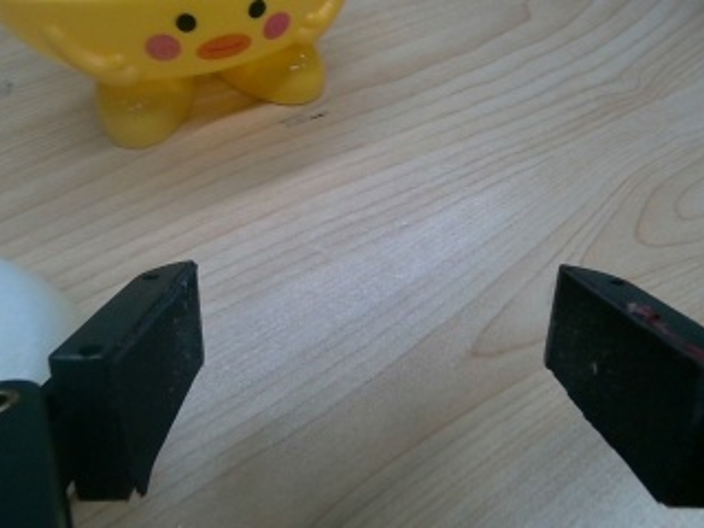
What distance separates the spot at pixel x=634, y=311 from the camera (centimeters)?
About 7.5 centimeters.
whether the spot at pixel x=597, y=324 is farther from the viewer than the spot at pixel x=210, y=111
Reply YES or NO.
NO.
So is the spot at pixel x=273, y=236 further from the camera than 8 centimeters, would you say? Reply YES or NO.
YES.
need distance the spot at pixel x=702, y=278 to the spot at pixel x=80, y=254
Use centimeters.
About 19.8 centimeters.
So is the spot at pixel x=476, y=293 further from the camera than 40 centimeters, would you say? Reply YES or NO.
NO.
